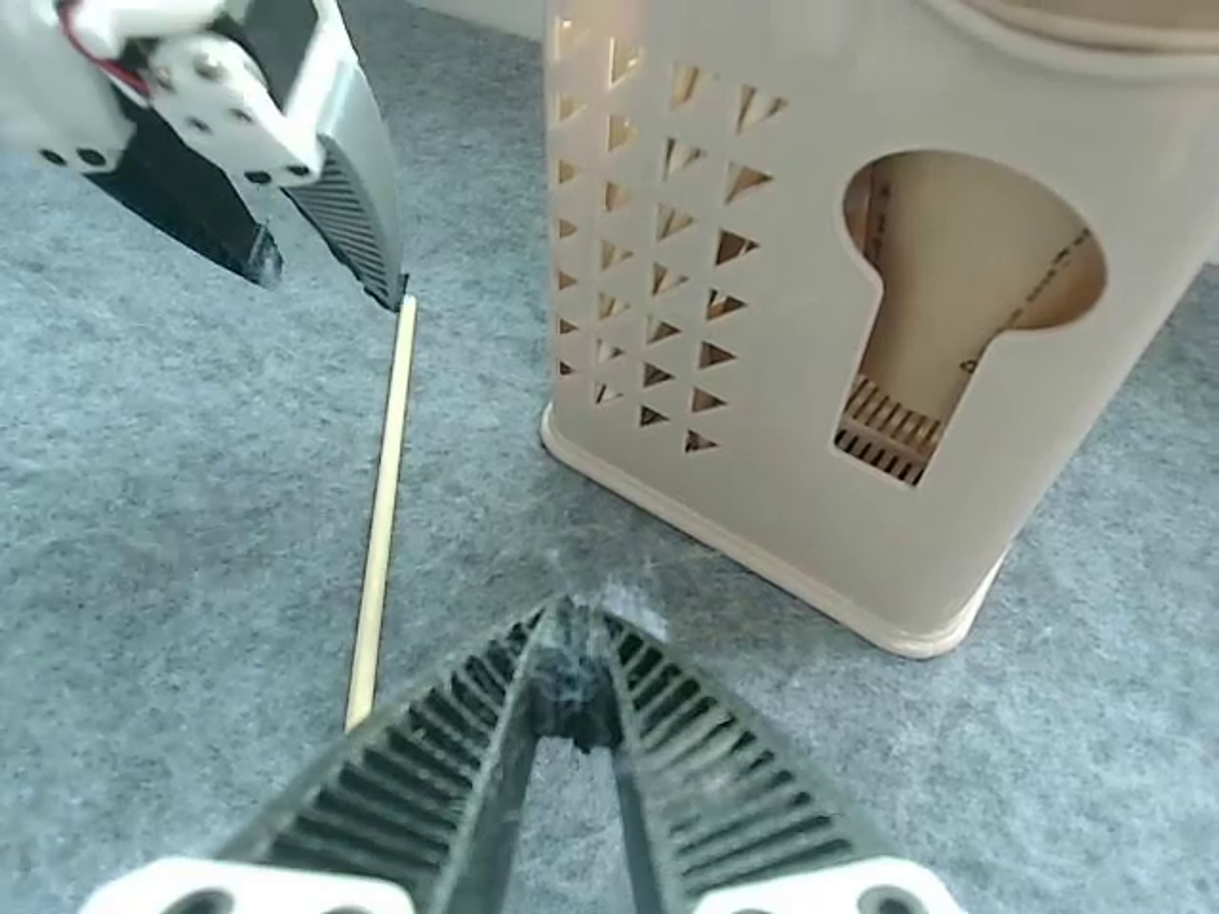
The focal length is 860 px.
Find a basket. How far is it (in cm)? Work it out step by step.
Pixel: (762, 362)
Edges: (555, 328), (1159, 328)
Apparent size = 1159 − 555 = 604 px
True size ≈ 14.7 cm
Depth = focal length × true size ÷ apparent size = 860 × 14.7 ÷ 604 = 20.9 cm
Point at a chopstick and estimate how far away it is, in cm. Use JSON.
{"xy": [381, 516], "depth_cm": 24.9}
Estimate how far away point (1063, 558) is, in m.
0.264
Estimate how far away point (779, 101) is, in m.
0.162
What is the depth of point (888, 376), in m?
0.193
